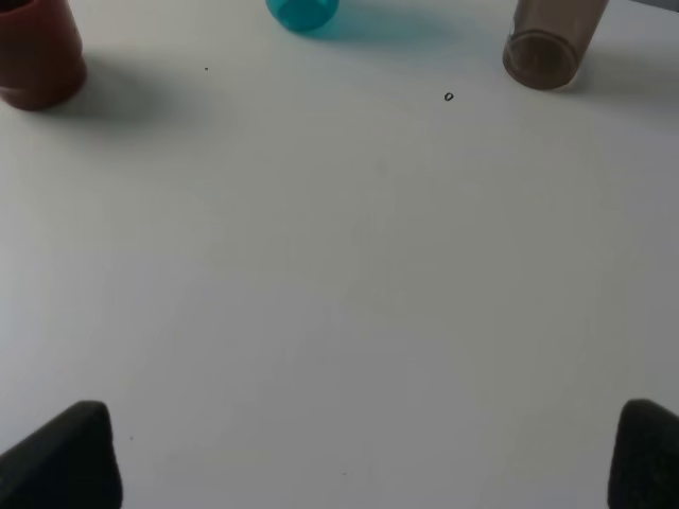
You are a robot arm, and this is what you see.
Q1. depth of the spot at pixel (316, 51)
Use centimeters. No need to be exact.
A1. The spot at pixel (316, 51) appears at a camera distance of 53 cm.

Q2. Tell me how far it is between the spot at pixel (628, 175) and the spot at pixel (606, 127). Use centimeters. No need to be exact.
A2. In the real scene, the spot at pixel (628, 175) and the spot at pixel (606, 127) are separated by 5 cm, point to point.

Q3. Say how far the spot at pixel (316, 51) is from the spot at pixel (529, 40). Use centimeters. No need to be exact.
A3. A straight line from the spot at pixel (316, 51) to the spot at pixel (529, 40) would be 17 cm long.

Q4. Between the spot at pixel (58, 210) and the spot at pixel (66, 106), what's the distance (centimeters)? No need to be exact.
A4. As the crow flies, the spot at pixel (58, 210) to the spot at pixel (66, 106) is 10 cm.

